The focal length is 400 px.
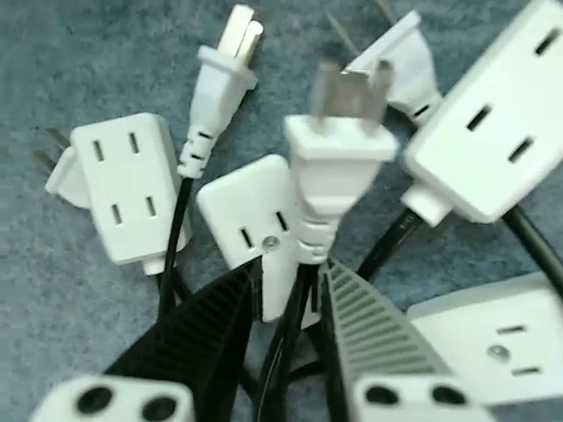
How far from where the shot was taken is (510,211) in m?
0.109

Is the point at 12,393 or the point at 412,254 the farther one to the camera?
the point at 12,393

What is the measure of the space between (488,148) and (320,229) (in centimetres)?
4.8

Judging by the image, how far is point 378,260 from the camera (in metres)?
0.122

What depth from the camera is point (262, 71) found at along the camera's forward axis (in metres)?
0.141

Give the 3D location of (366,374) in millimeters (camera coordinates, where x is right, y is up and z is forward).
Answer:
(17, -33, 81)

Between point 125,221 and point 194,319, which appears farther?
point 125,221

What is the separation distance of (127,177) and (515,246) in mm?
133

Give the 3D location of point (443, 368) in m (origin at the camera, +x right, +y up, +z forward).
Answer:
(0.033, -0.033, 0.082)

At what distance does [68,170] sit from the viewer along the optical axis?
0.151 m

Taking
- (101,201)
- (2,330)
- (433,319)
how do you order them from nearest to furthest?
(433,319), (101,201), (2,330)

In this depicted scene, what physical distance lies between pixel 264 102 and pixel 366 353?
9.3 centimetres

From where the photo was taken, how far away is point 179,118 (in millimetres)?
147

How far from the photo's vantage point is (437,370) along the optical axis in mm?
81

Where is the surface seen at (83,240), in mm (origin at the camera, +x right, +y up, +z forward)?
(-82, -12, 165)

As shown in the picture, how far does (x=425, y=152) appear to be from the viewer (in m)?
0.103

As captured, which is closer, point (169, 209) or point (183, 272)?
point (169, 209)

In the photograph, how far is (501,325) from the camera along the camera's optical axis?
116mm

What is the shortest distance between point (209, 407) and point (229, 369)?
1.7cm

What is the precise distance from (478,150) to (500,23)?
5.0 centimetres

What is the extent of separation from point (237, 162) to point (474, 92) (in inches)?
3.28

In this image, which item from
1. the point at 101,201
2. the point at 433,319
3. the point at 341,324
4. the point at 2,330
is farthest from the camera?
the point at 2,330

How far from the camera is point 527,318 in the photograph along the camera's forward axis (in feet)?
0.370
